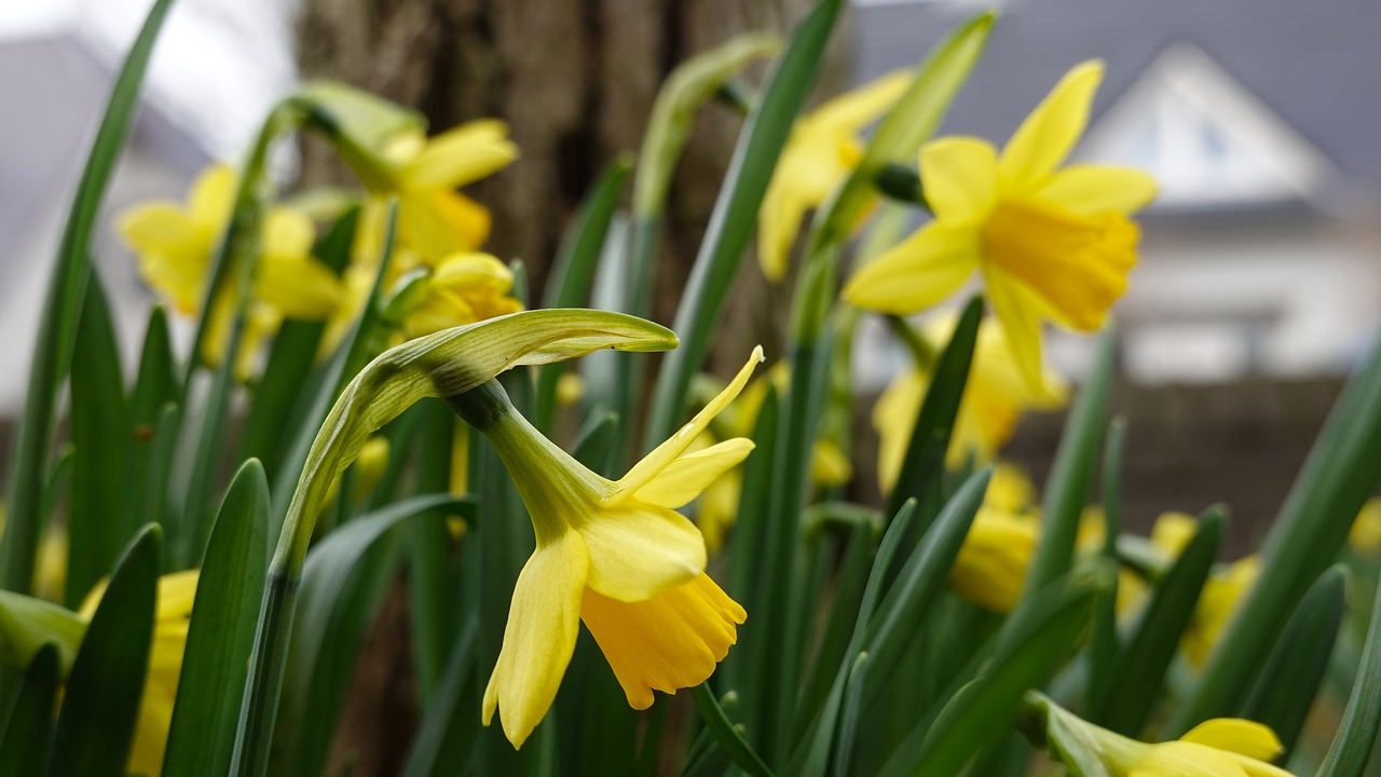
### Please estimate the real-world length of the yellow petal at (538, 636), taking its longest visible dimension.
~2.9 cm.

### hey which is further back, the green leaf at (95, 450) or the yellow petal at (538, 636)
The green leaf.

### how wide would u say the green leaf at (95, 450) is
~1.1 cm.

